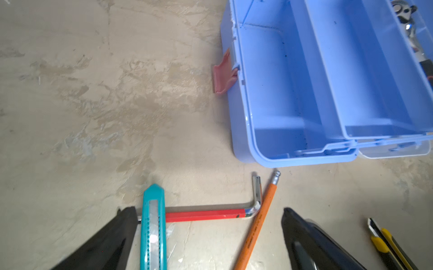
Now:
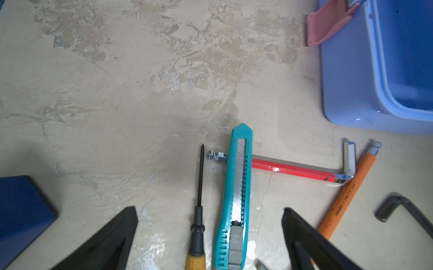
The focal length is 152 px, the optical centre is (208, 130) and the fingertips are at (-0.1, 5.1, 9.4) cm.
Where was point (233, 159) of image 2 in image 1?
[145, 223]
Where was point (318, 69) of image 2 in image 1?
[227, 114]
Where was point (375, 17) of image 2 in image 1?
[245, 83]
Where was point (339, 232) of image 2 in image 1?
[254, 260]
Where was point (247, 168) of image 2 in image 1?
[160, 228]
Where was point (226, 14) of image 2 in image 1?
[139, 70]
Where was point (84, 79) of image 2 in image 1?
out of view
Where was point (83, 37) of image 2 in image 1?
out of view
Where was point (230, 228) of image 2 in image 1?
out of view
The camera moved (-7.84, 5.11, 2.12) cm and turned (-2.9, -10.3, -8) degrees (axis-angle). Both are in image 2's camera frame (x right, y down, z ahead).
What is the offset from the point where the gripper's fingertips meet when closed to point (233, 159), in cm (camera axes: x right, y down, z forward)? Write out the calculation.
Same point in image 1: (145, 223)
Lens distortion: small
With the camera's turn undone = (145, 223) rotated by (2.9, 10.3, 8) degrees = (166, 201)
Disparity in x = 166 − 233 = -67 px
Pixels from centre = 166 − 208 = -42 px
Depth = (focal length × move right − pixels from centre × move ahead) / disparity = (152 × (-7.84) − (-42) × 2.12) / (-67) = (-1191.68 − (-89.04)) / (-67) = -1102.64 / (-67) = 16.5 cm
Right of the camera = (x − centre x) × depth / focal length = (233 − 208) × 16.5 / 152 = 2.7 cm
Down from the camera = (y − centre y) × depth / focal length = (159 − 130) × 16.5 / 152 = 3.1 cm
From the fingertips = (right, down, depth) − fingertips = (2.7, 3.1, 16.5) − (-0.1, 5.1, 9.4) = (2.8, -2.0, 7.1) cm
If I closed now, would that point be between the fingertips? no
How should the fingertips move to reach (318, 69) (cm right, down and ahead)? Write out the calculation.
Same point in image 1: (227, 114)
Lens distortion: small
With the camera's turn undone = (227, 114) rotated by (2.9, 10.3, 8) degrees = (259, 110)
Disparity in x = 259 − 318 = -59 px
Pixels from centre = 259 − 208 = 51 px
Depth = (focal length × move right − pixels from centre × move ahead) / disparity = (152 × (-7.84) − 51 × 2.12) / (-59) = (-1191.68 − 108.12) / (-59) = -1299.8 / (-59) = 22.0 cm
Right of the camera ≈ 16.2 cm
Down from the camera ≈ -8.3 cm
From the fingertips = (right, down, depth) − fingertips = (16.2, -8.3, 22.0) − (-0.1, 5.1, 9.4) = (16.3, -13.4, 12.6) cm
If I closed now, would that point be between the fingertips? no
